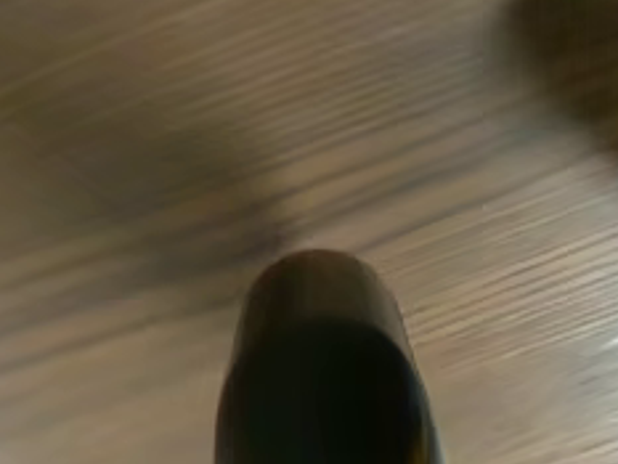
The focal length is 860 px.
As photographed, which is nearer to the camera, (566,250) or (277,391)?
(277,391)

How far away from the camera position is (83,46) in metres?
0.200

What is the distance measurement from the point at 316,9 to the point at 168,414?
0.361ft

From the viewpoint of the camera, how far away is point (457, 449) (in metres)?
0.226

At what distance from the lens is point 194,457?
0.229m

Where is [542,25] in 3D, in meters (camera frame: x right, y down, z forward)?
(0.053, -0.047, 0.196)

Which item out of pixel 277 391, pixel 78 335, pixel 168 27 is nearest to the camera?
pixel 277 391

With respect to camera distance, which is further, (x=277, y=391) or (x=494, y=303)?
(x=494, y=303)

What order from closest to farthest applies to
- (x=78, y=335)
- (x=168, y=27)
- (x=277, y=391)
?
(x=277, y=391), (x=168, y=27), (x=78, y=335)

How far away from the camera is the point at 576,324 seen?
216 mm

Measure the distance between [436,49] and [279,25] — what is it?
0.036m

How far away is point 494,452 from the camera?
0.743 feet

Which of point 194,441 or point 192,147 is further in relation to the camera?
point 194,441

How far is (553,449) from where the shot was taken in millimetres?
226

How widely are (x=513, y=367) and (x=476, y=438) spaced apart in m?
0.022

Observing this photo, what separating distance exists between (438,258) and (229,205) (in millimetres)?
53

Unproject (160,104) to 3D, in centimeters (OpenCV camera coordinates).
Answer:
(-3.5, -3.0, 20.3)

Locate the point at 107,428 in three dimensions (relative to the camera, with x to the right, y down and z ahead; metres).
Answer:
(-0.054, 0.052, 0.227)

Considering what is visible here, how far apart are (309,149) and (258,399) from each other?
10.1 cm

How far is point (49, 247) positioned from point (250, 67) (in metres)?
0.067

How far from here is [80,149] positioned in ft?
0.678

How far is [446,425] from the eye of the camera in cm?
22.5

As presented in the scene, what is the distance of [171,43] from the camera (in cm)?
20.0
